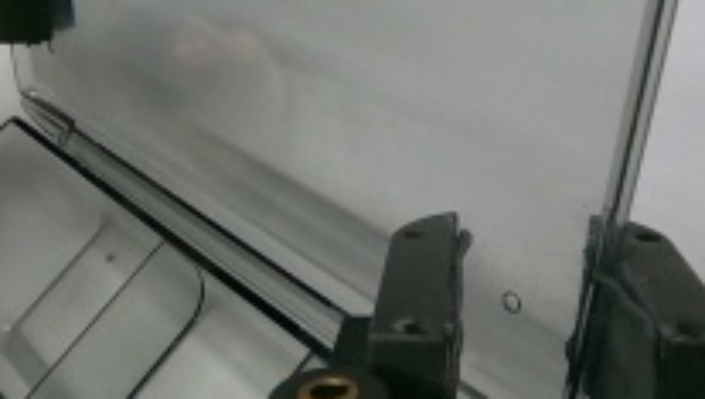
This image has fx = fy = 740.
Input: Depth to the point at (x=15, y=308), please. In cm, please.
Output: 24.6 cm
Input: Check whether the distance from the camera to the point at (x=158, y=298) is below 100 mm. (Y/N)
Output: N
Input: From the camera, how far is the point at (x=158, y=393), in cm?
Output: 19.7 cm
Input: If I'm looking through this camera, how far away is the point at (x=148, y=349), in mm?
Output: 208 mm
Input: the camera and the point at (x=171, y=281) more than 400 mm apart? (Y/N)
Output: N
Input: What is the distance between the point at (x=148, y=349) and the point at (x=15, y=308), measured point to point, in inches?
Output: 2.5 in
